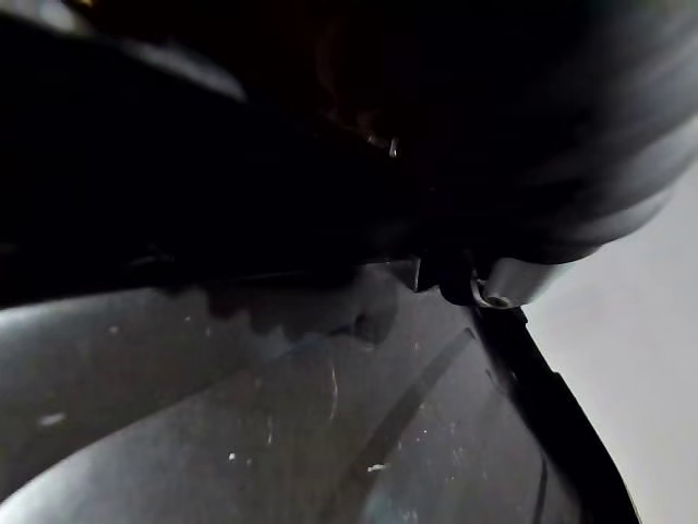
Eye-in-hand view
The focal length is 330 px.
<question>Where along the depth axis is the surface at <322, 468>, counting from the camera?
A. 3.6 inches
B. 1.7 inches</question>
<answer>A</answer>
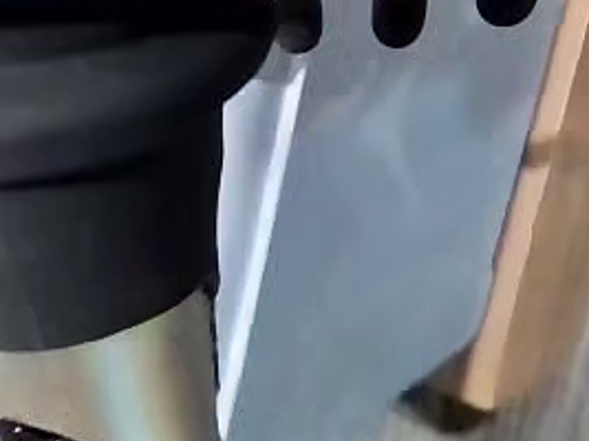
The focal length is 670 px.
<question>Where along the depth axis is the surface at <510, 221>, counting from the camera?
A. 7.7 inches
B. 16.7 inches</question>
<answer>B</answer>
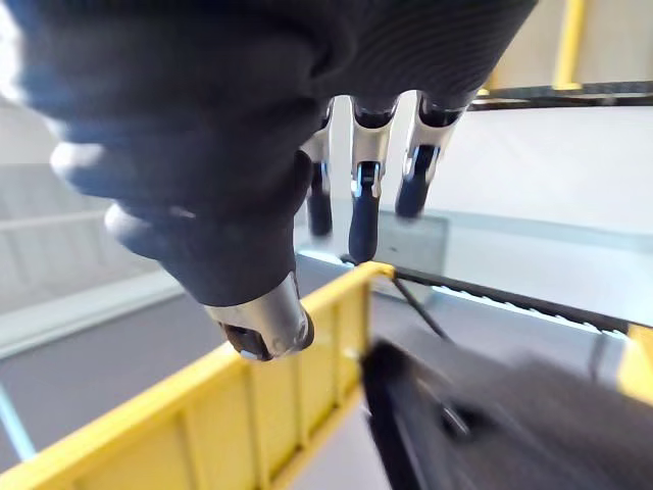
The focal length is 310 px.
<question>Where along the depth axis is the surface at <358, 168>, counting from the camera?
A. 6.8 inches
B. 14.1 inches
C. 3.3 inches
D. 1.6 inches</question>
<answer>A</answer>
